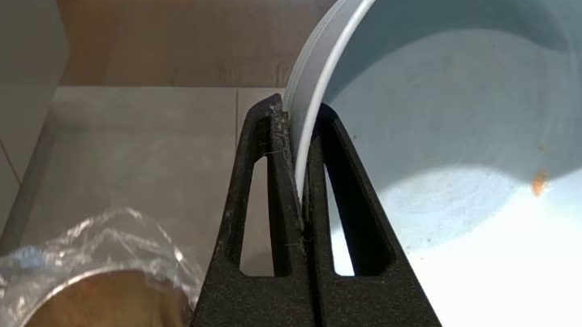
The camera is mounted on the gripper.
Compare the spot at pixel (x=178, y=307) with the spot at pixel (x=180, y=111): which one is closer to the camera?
the spot at pixel (x=178, y=307)
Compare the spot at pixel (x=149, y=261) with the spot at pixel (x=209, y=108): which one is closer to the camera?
the spot at pixel (x=149, y=261)
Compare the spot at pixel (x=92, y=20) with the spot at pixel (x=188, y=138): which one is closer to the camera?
the spot at pixel (x=188, y=138)
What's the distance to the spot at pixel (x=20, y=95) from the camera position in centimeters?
79.1 centimeters
